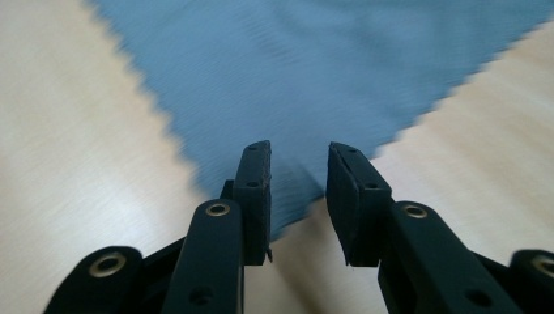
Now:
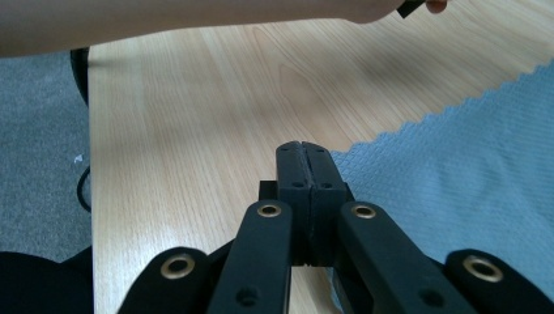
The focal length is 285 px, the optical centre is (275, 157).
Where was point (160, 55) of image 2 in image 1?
out of view
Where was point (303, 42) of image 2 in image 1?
out of view
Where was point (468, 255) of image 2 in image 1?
on the gripper
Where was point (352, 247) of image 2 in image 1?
on the gripper
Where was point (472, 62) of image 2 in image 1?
out of view
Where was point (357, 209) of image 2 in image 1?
on the gripper
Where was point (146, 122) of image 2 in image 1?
out of view
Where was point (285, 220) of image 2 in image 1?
on the gripper
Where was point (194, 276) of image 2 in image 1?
on the gripper
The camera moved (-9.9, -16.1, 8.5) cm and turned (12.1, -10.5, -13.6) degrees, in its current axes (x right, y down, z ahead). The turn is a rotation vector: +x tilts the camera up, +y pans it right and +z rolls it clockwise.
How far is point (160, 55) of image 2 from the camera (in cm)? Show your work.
Same point in image 1: out of view, so can't triangulate
Depth ≈ 22.6 cm
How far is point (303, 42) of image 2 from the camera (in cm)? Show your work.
Same point in image 1: out of view, so can't triangulate
Depth ≈ 23.9 cm
